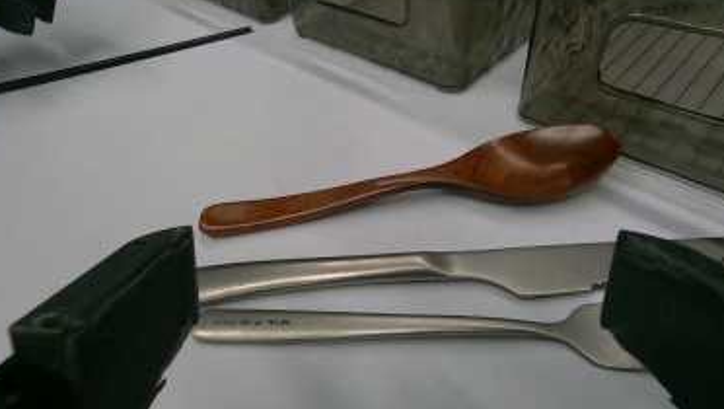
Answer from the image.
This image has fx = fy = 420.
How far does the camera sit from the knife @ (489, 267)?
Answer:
6.2 in
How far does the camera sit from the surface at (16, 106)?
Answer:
11.5 in
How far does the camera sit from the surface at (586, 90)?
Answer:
7.4 in
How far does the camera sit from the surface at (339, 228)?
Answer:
7.2 in
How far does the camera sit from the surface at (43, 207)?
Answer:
8.5 in
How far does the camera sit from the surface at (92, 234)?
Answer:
7.8 in
